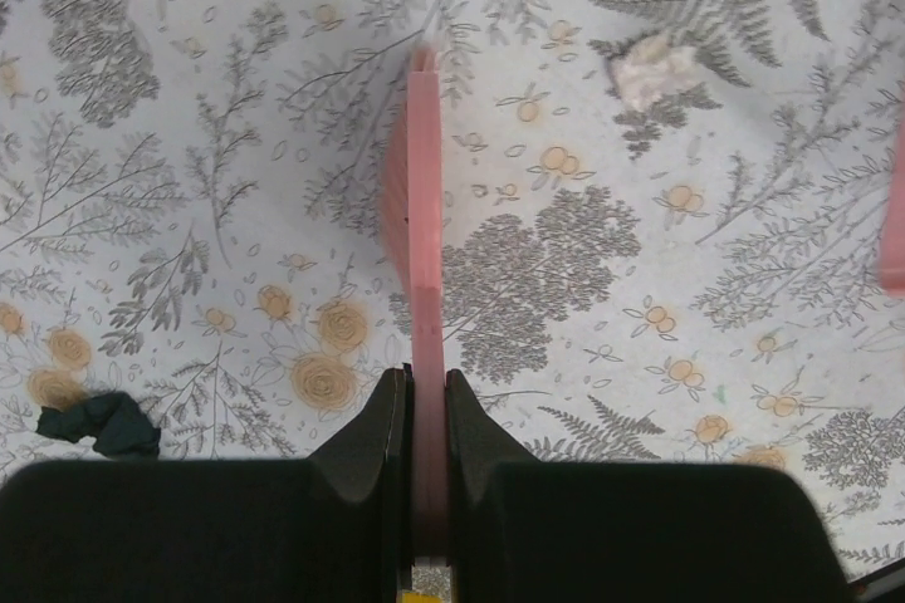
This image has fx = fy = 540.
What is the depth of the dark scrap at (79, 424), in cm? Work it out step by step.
Real size ≈ 6.9 cm
Edges: (38, 424), (153, 424)
Apparent size = 153 - 38 = 115 px
Depth = focal length · real size / apparent size = 540 · 6.9 / 115 = 32.4 cm
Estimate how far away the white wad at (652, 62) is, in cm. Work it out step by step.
Real size ≈ 2.4 cm
Edges: (642, 41), (667, 94)
Apparent size = √((667 - 642)² + (94 - 41)²) = 59 px
Depth = focal length · real size / apparent size = 540 · 2.4 / 59 = 22.0 cm
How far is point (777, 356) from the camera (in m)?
0.276
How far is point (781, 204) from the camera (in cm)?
24.3
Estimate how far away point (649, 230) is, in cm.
25.5
